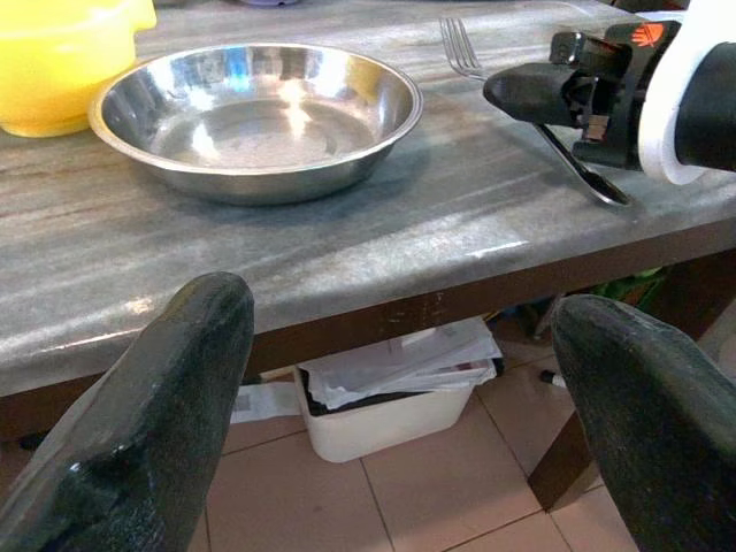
What's the depth to point 64,365?
about 164 mm
What's the depth to point 177,104?
about 264 mm
What's the depth to point 498,281?
about 220 mm
What's the depth to point 381,397?
about 706 mm
What's the depth to point 581,251?
about 226 mm
What's the depth to point 412,251?
about 204 mm
How distant is point 581,251 from point 498,281?
about 45 mm
